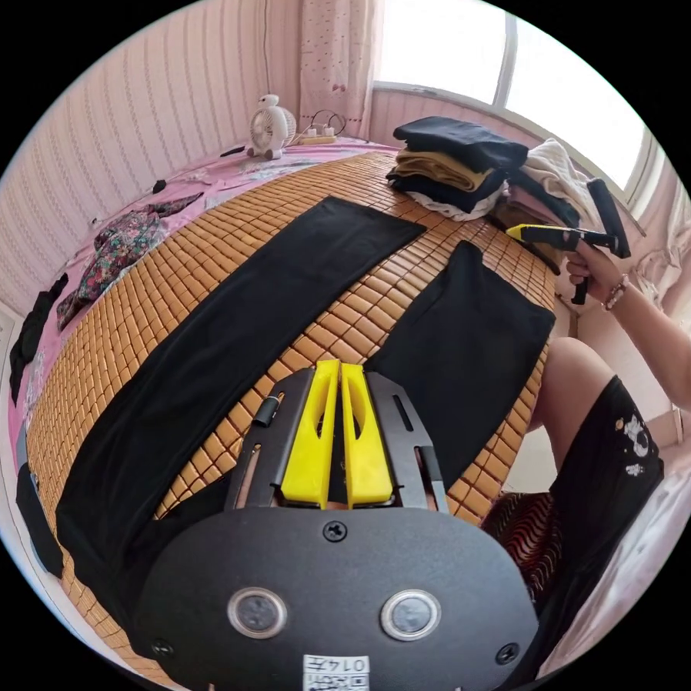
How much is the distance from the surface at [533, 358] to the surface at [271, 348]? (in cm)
around 49.2 centimetres
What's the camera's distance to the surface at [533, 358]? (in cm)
around 33.3 centimetres
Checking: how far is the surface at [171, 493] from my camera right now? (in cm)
around 21.0 centimetres
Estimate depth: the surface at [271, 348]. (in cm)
around 33.3 centimetres
